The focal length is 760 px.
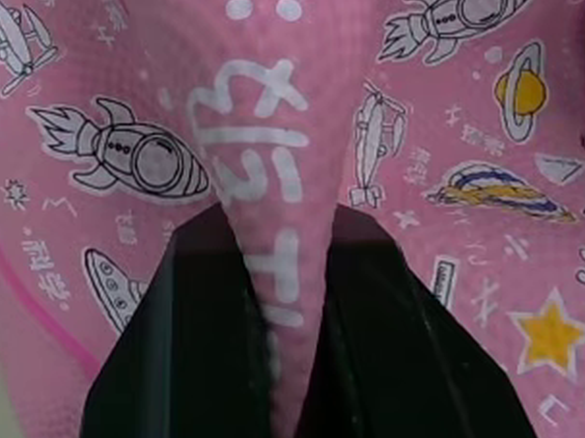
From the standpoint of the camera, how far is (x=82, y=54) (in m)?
0.109

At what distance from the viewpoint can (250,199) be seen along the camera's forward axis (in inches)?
2.60

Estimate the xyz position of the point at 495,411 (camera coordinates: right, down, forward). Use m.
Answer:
(0.016, 0.016, 0.066)

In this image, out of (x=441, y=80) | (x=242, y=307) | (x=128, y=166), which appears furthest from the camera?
(x=441, y=80)

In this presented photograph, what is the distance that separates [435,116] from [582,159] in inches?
1.22

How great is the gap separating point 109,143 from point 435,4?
6.9 centimetres

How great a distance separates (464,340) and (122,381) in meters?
0.029

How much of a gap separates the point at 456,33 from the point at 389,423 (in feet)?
0.331

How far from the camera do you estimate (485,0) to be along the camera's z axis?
14.6 cm

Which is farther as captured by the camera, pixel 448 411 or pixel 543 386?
pixel 543 386

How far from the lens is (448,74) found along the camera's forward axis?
0.148 m

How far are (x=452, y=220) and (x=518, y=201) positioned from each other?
0.018 m

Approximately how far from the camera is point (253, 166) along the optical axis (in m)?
0.065

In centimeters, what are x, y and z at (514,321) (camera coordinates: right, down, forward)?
(3.2, 1.4, 11.5)

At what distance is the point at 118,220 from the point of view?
0.113 metres

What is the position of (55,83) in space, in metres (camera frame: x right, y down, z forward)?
(-0.037, -0.021, 0.114)

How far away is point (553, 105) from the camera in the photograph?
155 millimetres

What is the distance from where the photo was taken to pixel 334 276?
6.8 cm

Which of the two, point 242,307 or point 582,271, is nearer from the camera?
point 242,307

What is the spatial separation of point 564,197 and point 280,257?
0.096 meters

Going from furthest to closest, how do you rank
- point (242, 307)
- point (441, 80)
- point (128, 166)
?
point (441, 80) > point (128, 166) > point (242, 307)

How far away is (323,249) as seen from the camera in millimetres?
68
